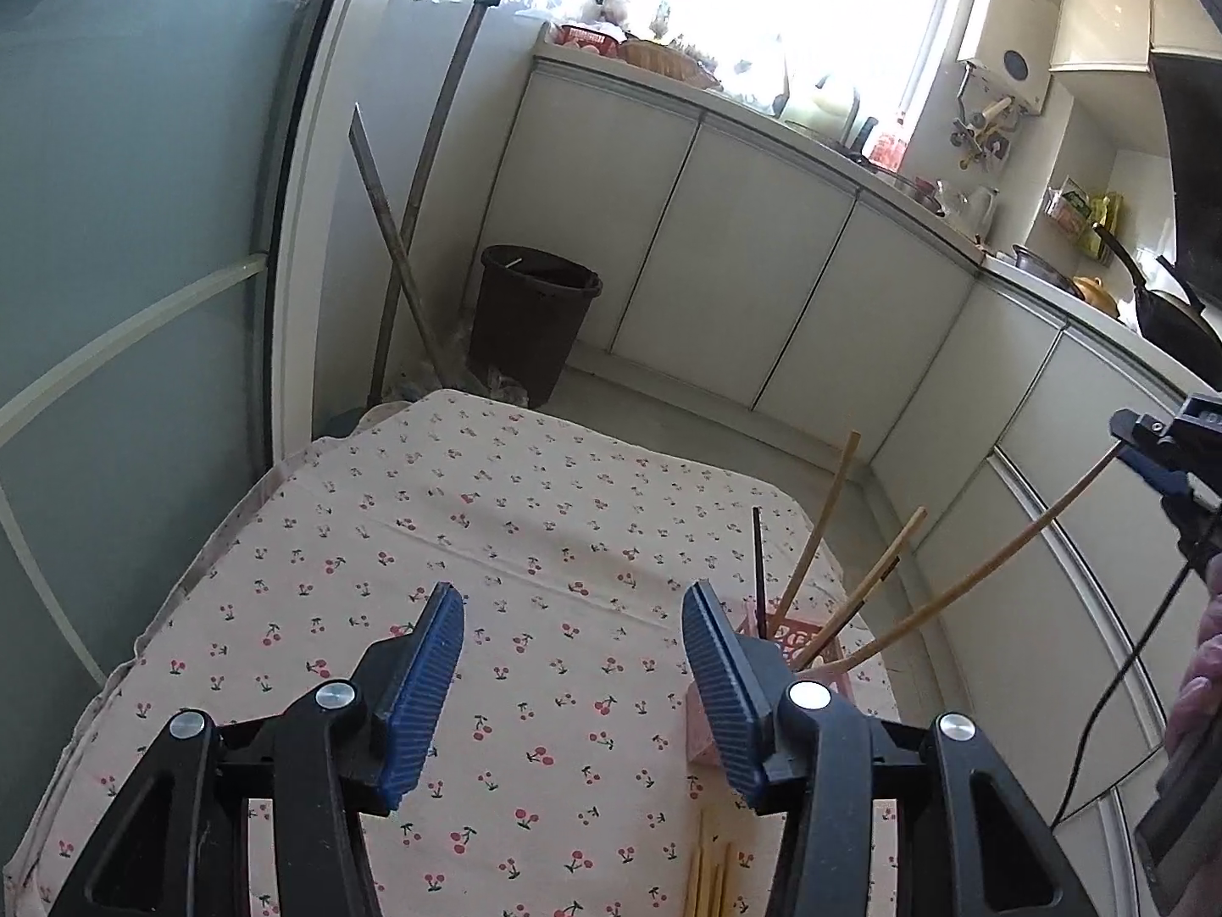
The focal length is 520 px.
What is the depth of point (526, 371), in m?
1.07
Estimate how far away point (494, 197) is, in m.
1.12
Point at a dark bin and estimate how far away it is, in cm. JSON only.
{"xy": [536, 297], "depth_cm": 96.0}
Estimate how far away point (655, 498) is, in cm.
55.0
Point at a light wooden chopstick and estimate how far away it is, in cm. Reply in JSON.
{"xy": [856, 600], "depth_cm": 31.6}
